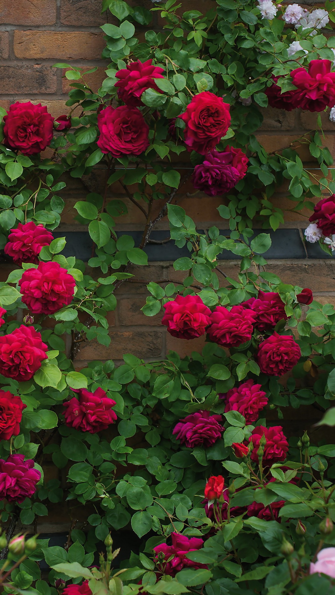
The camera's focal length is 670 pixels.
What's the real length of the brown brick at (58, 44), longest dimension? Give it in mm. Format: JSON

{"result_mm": 202}

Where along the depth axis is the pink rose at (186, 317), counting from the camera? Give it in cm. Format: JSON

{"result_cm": 128.9}

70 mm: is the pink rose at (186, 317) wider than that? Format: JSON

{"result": true}

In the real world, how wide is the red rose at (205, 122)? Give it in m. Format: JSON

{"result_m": 0.100}

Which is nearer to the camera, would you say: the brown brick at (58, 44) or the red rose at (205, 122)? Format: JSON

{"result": "red rose"}

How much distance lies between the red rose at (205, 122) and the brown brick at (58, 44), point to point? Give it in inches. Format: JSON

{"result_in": 18.2}

